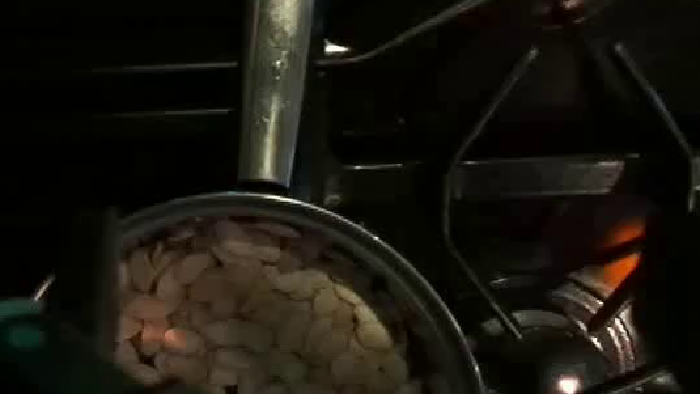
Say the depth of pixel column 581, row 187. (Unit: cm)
The camera is 30.7 cm from pixel column 581, row 187.

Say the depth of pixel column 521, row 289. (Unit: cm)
The camera is 31.6 cm from pixel column 521, row 289.

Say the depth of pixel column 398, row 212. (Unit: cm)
The camera is 30.2 cm from pixel column 398, row 212.

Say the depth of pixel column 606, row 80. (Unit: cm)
The camera is 30.3 cm from pixel column 606, row 80.

